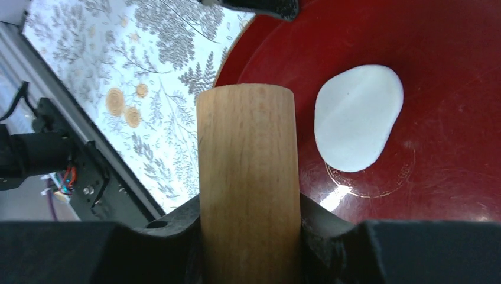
Would the dough at [360, 96] remain out ahead of the end effector after it moves 16 cm forward? Yes or no?
Answer:
No
Would the red plate at [432, 180] remain out ahead of the end effector after it moves 1 cm forward? Yes or no?
Answer:
Yes
the smooth wooden rolling pin at [246, 118] less than 20 cm from the end effector fingertips
Yes or no?
Answer:
Yes
sideways offset the dough at [360, 96] vs gripper
Answer:
Right: 8.7 cm
Side offset from my fingertips to the red plate at [432, 180]?
Answer:
Right: 13.8 cm
